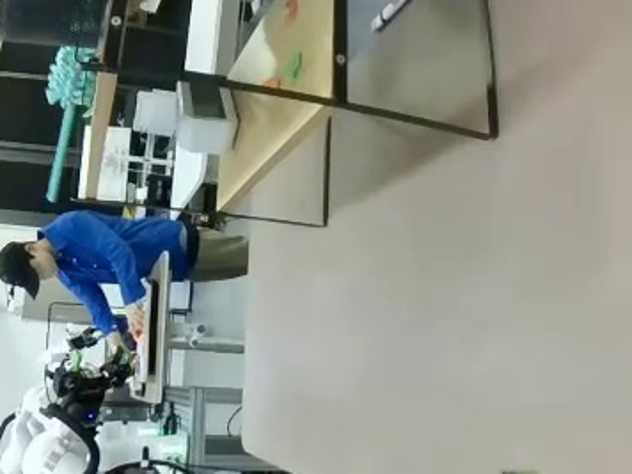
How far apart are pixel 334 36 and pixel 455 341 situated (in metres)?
0.295

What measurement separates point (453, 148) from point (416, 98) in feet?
0.355

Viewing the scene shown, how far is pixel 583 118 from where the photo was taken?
1.469ft

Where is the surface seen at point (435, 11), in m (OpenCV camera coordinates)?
(0.133, -0.254, 0.676)

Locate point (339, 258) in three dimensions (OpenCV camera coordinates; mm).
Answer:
(32, 28, 853)

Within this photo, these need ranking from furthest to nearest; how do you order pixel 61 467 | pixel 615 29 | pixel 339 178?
pixel 61 467 → pixel 339 178 → pixel 615 29

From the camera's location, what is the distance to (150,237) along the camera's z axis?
243.8 cm

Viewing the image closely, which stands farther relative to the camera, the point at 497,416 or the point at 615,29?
the point at 497,416

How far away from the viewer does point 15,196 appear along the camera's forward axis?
16.376ft

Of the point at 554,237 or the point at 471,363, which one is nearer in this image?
the point at 554,237

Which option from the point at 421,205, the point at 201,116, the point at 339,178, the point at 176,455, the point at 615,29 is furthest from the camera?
the point at 176,455

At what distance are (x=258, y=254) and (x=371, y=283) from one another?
0.506 m

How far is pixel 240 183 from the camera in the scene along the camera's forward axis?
75.2 cm

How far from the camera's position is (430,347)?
0.618 m

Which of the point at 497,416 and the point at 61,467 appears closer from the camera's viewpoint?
the point at 497,416

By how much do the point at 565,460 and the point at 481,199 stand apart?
24.5 centimetres

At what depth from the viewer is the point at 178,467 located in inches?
84.23

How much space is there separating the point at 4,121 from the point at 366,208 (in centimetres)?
503.8

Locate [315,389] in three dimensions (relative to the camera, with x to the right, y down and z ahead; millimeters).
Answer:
(-1, 217, 891)

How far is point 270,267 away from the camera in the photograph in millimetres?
1144

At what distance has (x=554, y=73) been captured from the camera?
19.05 inches

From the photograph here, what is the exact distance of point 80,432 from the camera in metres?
1.118

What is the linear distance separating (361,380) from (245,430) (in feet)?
1.671
